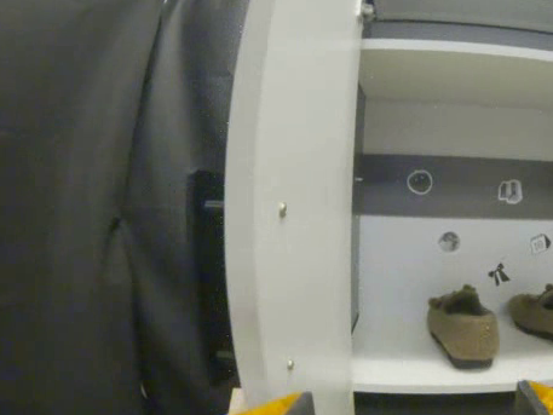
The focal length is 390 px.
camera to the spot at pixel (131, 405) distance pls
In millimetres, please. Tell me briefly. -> Along the camera's viewing axis, the spot at pixel (131, 405) is 881 millimetres out.
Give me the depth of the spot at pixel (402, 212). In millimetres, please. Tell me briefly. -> Relative to the camera, the spot at pixel (402, 212) sits at a depth of 620 millimetres.
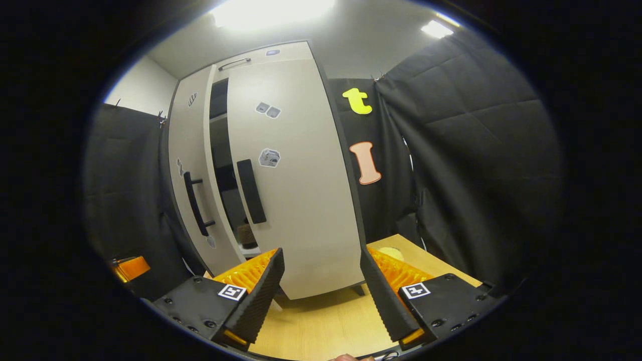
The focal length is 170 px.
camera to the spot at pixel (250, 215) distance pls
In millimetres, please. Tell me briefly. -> Along the camera's viewing axis, the spot at pixel (250, 215) is 309 millimetres out.
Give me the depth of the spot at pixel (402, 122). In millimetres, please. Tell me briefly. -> Relative to the camera, the spot at pixel (402, 122) sits at a depth of 921 millimetres.
